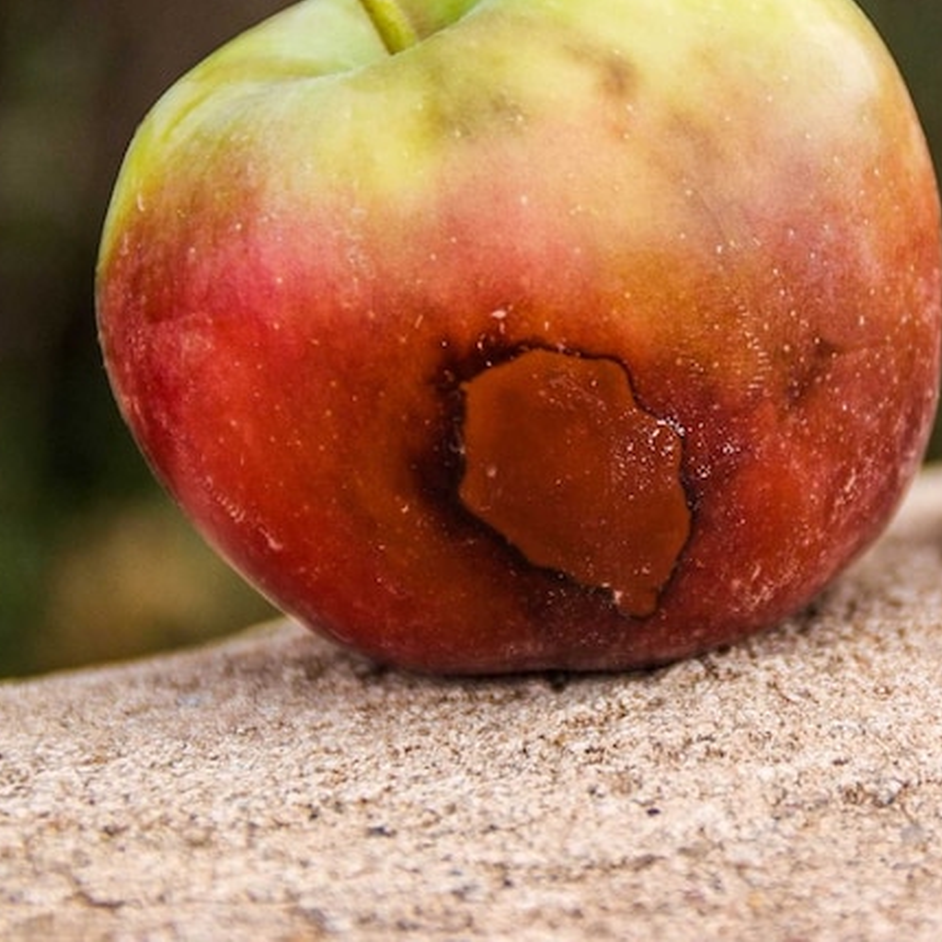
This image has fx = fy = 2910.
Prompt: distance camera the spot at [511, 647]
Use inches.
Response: 9.8in

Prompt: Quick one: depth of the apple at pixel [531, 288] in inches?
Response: 9.1in

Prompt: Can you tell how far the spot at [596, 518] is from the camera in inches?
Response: 9.5in

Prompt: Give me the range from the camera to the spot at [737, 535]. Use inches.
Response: 9.7in

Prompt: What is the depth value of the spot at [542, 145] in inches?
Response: 9.2in

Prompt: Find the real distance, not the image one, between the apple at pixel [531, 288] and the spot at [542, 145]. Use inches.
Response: 0.5in

